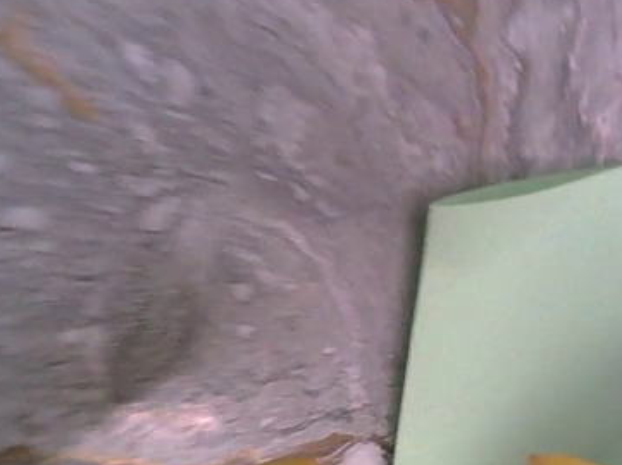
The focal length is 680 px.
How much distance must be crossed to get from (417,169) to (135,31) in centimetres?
5.0

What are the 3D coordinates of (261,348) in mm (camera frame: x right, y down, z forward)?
(-8, 18, 109)

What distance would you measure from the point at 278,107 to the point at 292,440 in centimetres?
5.9

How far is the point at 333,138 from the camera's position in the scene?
0.10m

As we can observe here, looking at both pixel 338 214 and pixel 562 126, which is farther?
pixel 562 126

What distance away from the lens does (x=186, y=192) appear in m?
0.09

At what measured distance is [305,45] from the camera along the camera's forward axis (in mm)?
94

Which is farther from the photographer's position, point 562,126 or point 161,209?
point 562,126

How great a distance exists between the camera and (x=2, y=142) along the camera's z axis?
0.261ft

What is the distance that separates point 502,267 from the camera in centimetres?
13.3

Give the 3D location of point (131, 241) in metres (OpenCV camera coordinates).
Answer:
(-0.023, 0.001, 0.091)

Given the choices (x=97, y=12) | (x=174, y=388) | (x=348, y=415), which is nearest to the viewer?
(x=97, y=12)

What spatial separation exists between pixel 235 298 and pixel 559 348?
0.09 meters

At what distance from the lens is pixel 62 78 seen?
80mm

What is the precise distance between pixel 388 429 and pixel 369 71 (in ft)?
0.23

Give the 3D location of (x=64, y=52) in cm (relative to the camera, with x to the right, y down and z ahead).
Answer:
(-2.7, -2.0, 7.9)

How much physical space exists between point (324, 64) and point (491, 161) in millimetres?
41

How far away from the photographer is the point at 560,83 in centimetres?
12.3

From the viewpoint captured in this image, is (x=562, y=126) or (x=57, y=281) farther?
(x=562, y=126)

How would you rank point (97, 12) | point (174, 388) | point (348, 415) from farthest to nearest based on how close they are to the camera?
point (348, 415)
point (174, 388)
point (97, 12)

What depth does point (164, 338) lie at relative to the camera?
99 millimetres

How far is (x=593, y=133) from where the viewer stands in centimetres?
13.3

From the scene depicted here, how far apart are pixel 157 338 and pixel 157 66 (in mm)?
38
